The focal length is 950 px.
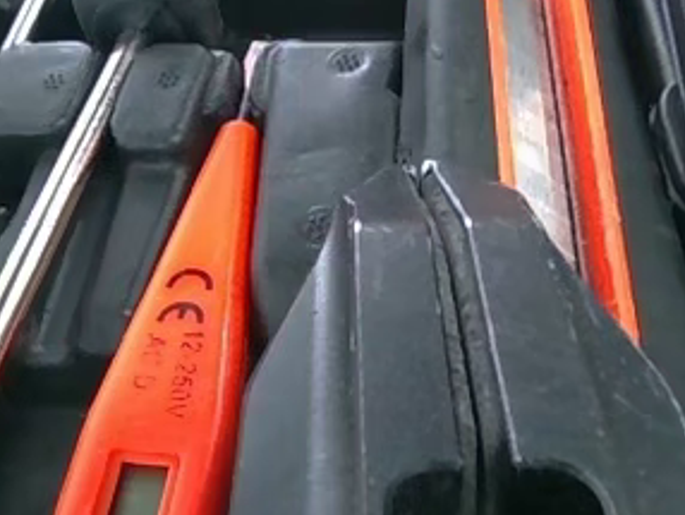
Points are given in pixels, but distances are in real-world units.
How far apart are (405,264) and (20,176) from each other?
0.284 ft

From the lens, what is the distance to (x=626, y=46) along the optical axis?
0.131 meters

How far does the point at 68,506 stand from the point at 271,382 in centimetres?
4.4

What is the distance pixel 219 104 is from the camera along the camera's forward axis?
13.4 centimetres

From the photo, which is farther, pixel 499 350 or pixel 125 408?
pixel 125 408

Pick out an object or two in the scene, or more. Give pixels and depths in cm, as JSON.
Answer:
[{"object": "orange tester screwdriver", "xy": [154, 432], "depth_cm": 10.3}]

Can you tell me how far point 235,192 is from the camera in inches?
4.91

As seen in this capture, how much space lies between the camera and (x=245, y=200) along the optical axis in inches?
4.91

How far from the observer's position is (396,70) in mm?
131

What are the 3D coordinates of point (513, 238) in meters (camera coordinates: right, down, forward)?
(0.014, -0.002, 0.076)

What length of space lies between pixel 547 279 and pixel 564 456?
0.017 meters

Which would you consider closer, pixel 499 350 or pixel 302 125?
pixel 499 350

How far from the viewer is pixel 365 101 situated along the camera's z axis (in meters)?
0.128

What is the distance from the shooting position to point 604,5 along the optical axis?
12.6 cm

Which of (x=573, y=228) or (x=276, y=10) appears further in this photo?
(x=276, y=10)

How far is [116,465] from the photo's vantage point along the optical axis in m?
0.102

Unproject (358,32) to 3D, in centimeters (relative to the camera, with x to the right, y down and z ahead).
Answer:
(0.3, -3.9, 16.1)

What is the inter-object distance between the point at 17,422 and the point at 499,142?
69mm
